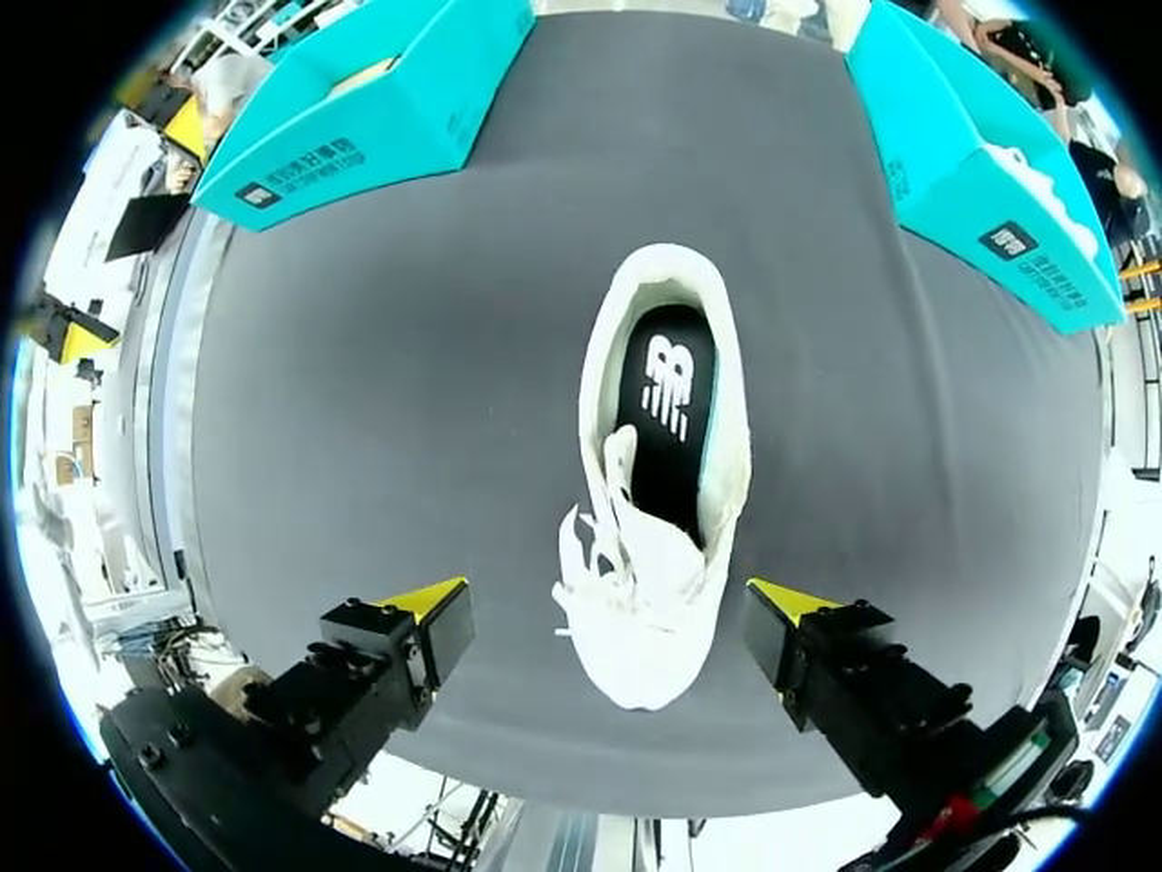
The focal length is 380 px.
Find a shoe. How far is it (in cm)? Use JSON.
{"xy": [663, 431], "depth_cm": 22.2}
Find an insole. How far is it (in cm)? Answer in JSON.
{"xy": [672, 358], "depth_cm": 21.6}
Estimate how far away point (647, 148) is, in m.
0.25
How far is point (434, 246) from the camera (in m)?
0.27
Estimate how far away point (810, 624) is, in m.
0.07
